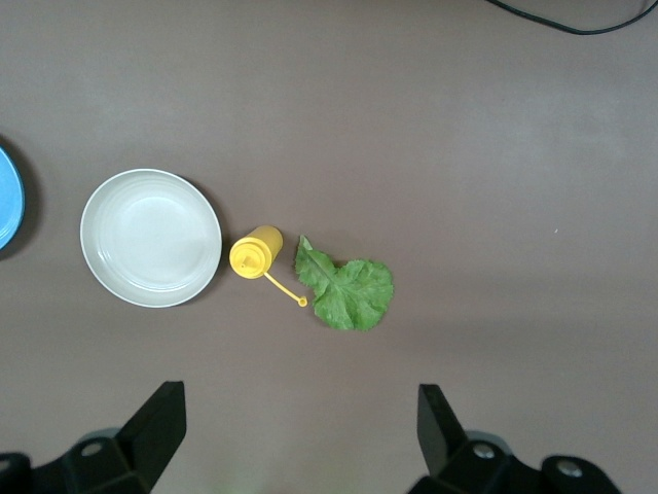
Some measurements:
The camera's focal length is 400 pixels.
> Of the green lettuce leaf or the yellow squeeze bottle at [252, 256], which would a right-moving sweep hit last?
the green lettuce leaf
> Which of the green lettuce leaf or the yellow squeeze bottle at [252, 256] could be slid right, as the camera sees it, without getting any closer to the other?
the green lettuce leaf
